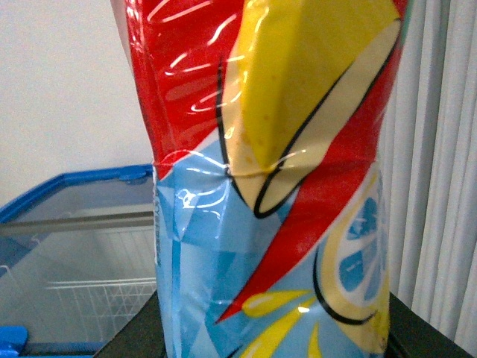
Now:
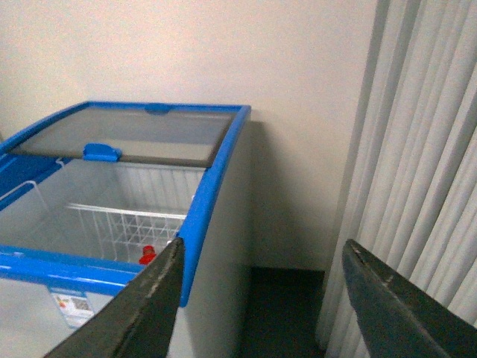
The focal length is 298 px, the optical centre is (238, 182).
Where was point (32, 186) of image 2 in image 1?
[5, 270]
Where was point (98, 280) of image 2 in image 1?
out of view
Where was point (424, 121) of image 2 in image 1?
[383, 160]
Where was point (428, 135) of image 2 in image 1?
[389, 172]
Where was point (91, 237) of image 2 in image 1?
[73, 316]
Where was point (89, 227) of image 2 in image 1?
[70, 305]
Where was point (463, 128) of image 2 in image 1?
[417, 164]
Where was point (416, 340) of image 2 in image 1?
on the gripper
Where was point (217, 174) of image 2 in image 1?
hidden
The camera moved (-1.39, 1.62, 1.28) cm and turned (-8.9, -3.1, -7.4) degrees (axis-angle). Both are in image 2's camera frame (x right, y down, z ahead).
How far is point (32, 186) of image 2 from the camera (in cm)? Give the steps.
In image 1: (5, 270)
Lens distortion: small
Corrected for the turn = (5, 270) rotated by (8.9, 3.1, 7.4) degrees = (29, 192)
Disparity in y = 192 - 186 = 6 px, too small to triangulate
Estimated depth ≈ 67.4 cm
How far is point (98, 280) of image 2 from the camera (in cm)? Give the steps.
In image 1: out of view, so can't triangulate
Estimated depth ≈ 38.4 cm
